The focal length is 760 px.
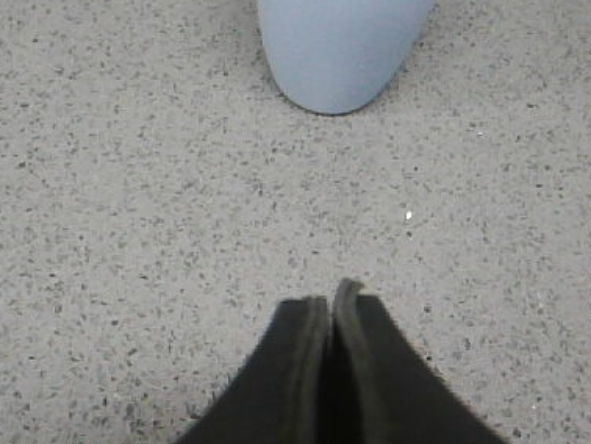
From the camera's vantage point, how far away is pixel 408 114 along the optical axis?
34.6 cm

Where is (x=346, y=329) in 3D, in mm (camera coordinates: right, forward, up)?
(7, 108, -15)

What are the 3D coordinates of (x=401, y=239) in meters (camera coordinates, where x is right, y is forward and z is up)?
(0.044, 0.317, -0.007)

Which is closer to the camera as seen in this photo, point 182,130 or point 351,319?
point 351,319

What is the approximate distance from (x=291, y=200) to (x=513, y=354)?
4.23 inches

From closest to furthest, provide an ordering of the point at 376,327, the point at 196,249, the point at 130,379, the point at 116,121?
the point at 376,327
the point at 130,379
the point at 196,249
the point at 116,121

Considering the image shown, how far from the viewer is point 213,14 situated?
0.36 meters

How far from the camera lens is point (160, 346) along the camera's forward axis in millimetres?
289

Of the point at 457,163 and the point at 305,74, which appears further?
the point at 457,163

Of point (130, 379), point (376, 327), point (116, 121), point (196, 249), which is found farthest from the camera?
point (116, 121)

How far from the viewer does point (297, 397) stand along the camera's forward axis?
8.9cm

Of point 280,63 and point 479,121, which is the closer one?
point 280,63

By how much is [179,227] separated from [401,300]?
93 millimetres

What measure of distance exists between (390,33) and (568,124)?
0.389 feet

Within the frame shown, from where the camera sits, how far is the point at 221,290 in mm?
301

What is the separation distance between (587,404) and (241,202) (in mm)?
156

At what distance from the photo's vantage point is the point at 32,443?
0.890ft

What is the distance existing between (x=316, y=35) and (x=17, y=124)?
0.443ft

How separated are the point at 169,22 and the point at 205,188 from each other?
9.0 cm

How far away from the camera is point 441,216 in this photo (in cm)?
32.4

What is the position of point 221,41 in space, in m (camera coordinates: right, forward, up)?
(-0.035, 0.355, 0.084)

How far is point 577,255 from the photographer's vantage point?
32.1 cm

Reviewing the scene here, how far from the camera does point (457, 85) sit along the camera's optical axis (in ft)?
1.17
